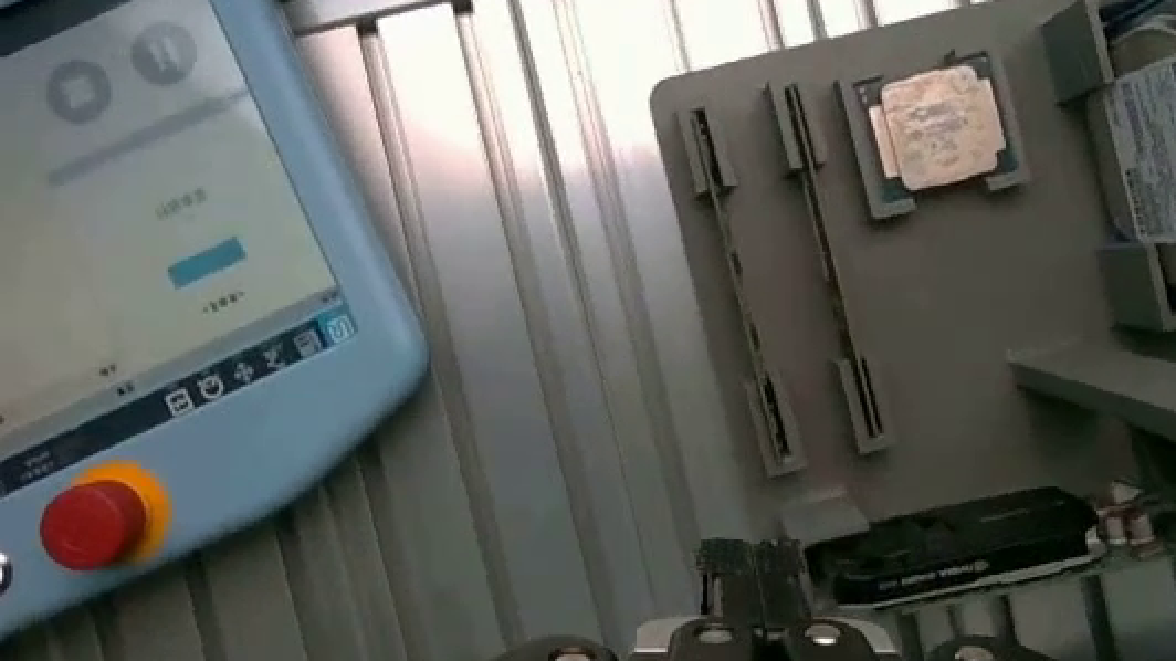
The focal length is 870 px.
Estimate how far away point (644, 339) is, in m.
0.354
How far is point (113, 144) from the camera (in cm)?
32.1
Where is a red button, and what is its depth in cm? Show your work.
Position in the image: (96, 522)
Edges: (83, 484), (104, 568)
Size in pixels = sqrt((104 - 83)^2 + (568 - 484)^2) = 87 px
Real size ≈ 2.9 cm
Distance = focal length * real size / size in pixels = 870 * 2.9 / 87 = 29.0 cm
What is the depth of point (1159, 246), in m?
0.319
